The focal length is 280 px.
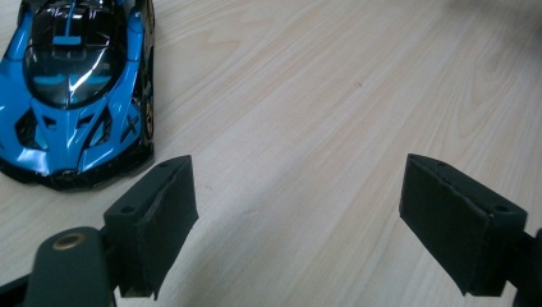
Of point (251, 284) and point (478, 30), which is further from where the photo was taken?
point (478, 30)

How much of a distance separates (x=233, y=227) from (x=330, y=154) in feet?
0.246

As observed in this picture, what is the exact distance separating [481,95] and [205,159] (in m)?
0.232

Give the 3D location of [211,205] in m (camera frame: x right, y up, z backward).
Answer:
(-0.031, -0.027, -0.145)

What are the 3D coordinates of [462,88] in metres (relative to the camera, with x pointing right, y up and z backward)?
(0.160, 0.054, -0.231)

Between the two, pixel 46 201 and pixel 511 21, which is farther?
pixel 511 21

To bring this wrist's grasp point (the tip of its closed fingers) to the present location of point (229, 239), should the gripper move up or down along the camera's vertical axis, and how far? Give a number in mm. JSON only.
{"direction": "down", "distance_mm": 35}

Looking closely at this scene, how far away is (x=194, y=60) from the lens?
0.624ft

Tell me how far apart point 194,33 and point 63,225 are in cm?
14.8

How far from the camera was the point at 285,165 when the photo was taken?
164 mm

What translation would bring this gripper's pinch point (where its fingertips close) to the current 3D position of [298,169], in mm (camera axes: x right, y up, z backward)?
(6, -2, -51)

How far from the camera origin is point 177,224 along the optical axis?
0.082 m

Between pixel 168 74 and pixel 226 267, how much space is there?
0.409 feet

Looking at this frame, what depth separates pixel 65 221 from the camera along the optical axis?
128mm

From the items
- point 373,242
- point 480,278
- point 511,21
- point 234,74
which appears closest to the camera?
point 480,278

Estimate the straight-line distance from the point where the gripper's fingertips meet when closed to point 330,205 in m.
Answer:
0.054

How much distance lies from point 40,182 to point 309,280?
13.3 centimetres

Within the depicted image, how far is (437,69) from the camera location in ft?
0.780

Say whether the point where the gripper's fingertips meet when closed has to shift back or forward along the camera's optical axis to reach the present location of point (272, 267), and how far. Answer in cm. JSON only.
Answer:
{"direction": "forward", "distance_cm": 2.2}

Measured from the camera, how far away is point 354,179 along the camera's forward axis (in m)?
0.168

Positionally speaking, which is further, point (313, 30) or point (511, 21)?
point (511, 21)

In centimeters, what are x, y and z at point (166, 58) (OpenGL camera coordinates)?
(-7.0, 6.4, -18.6)

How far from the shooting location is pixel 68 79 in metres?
0.131

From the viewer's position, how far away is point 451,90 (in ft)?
0.746

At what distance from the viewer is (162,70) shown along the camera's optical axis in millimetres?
180

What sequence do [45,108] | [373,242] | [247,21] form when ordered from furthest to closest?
[247,21] > [373,242] > [45,108]

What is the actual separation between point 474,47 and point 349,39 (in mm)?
134
